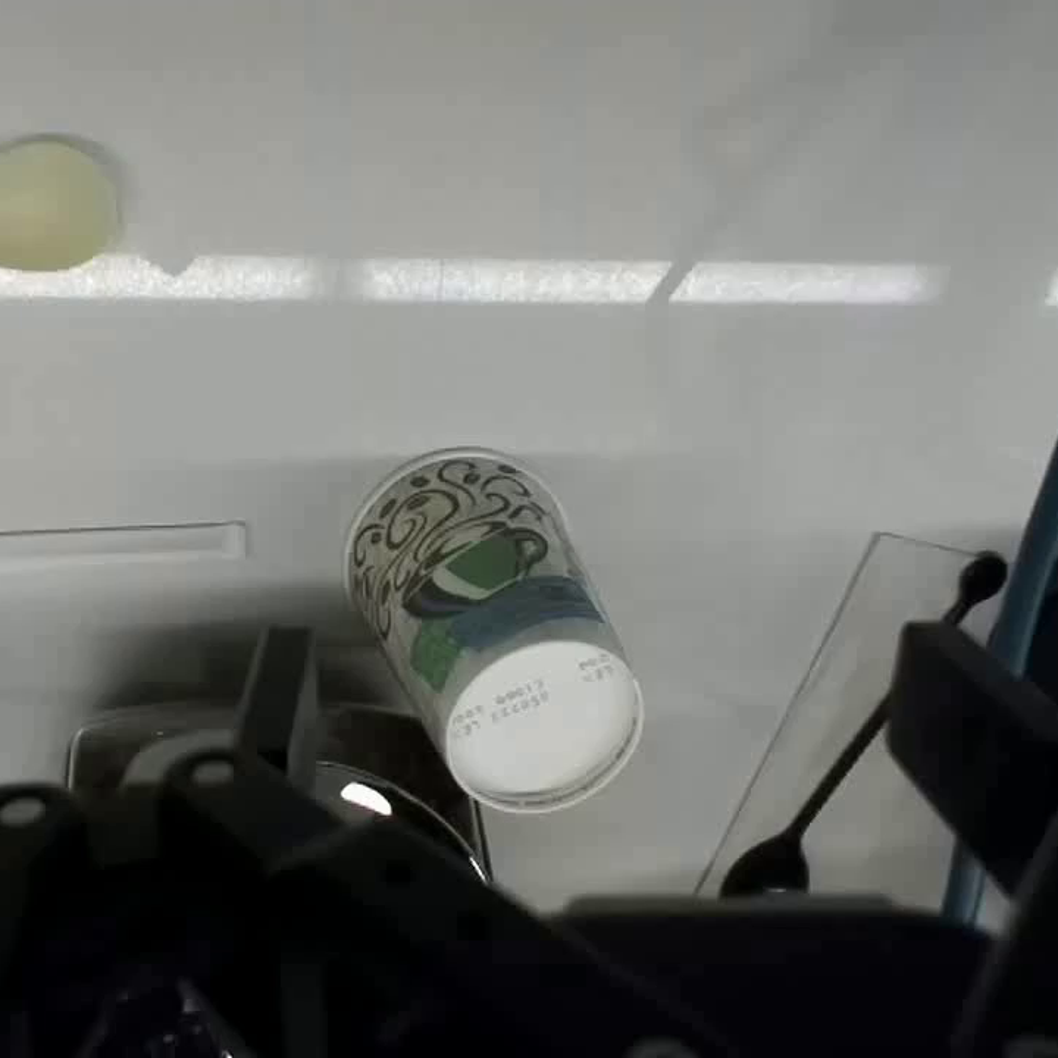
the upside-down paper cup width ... 2.6 inches.
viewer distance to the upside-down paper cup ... 12.2 inches.
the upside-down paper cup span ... 5.2 inches.
